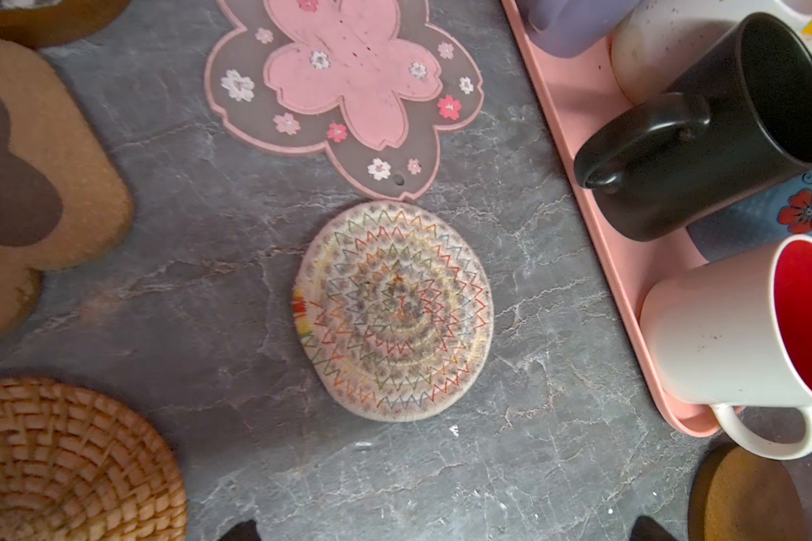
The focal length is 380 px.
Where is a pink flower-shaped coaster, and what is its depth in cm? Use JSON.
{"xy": [342, 77], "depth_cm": 20.5}
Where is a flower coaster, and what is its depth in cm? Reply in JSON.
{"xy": [390, 295], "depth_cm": 19.0}
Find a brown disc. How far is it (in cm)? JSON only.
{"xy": [746, 512], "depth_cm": 25.8}
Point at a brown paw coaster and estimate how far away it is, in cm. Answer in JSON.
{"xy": [23, 205], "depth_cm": 14.3}
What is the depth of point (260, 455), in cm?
16.4
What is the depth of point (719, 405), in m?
0.244
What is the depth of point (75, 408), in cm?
14.0
